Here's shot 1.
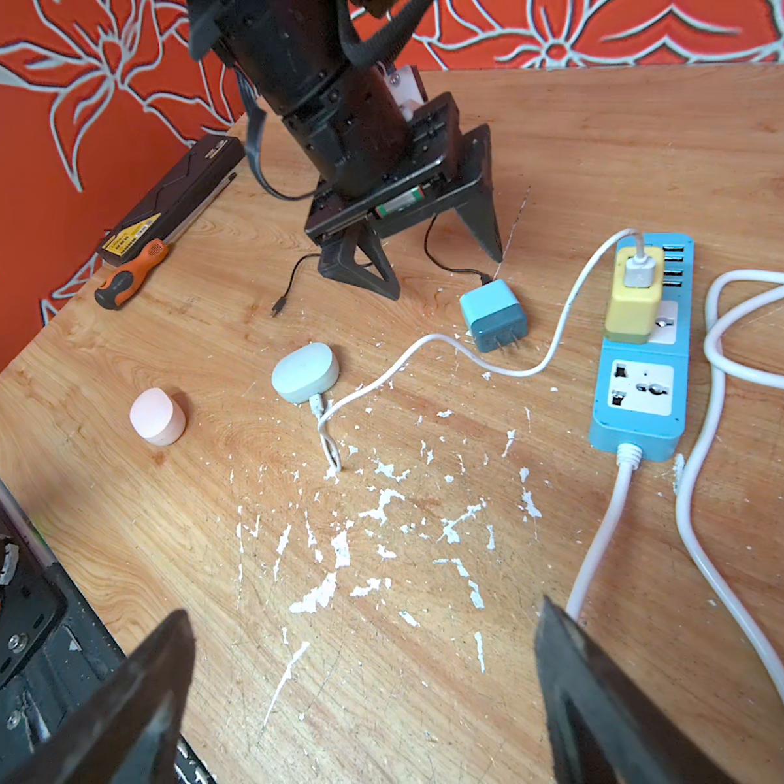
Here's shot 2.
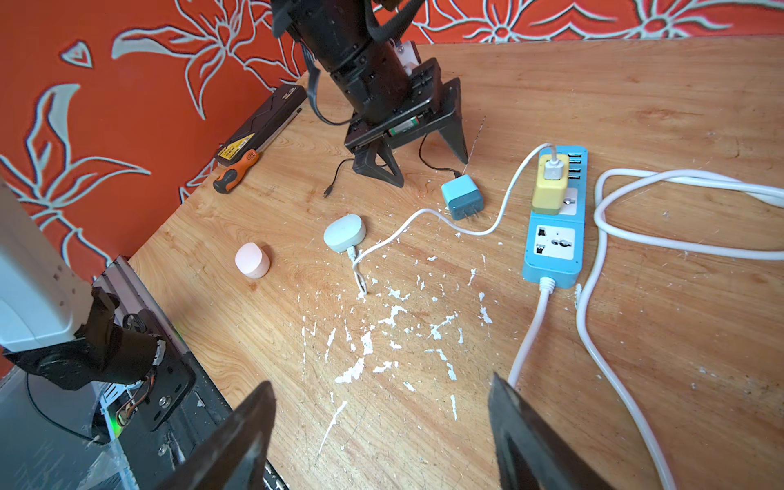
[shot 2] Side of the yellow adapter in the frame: right.
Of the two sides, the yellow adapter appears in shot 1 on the right.
